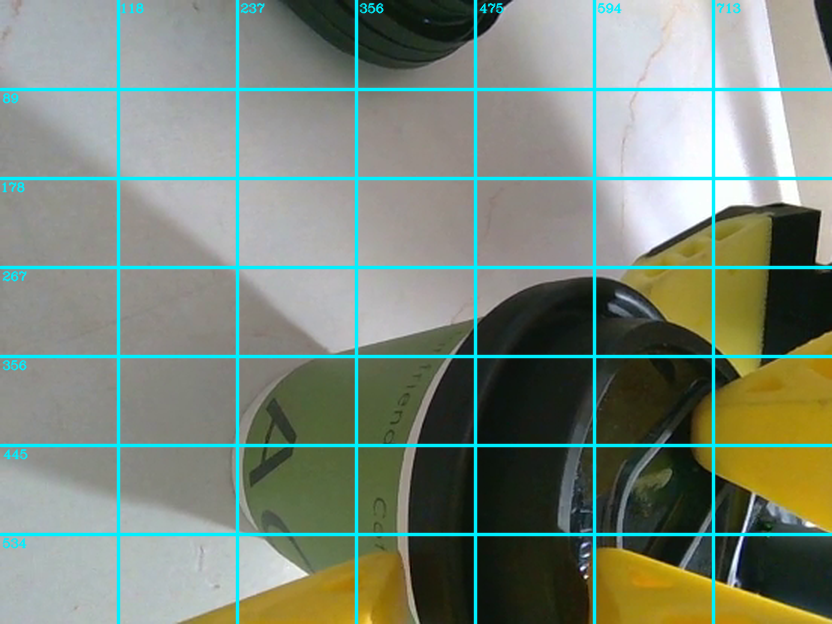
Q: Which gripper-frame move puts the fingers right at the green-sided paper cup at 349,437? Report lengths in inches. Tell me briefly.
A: The fingertips need to go 1.2 inches left, 0.2 inches up and 1.3 inches forward.
